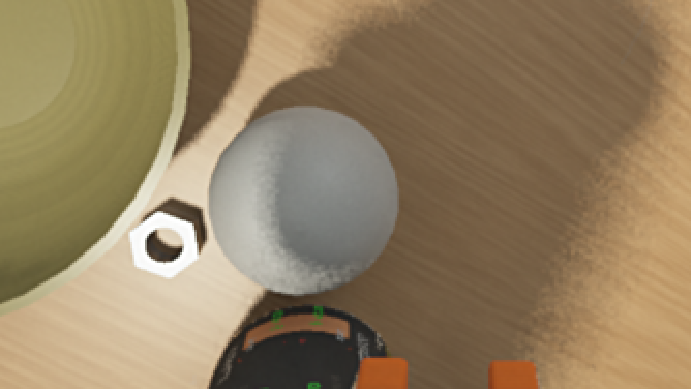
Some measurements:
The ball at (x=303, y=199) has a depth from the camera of 18.3 centimeters.
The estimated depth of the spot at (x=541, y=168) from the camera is 24.0 centimeters.
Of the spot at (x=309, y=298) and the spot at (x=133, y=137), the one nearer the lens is the spot at (x=133, y=137).
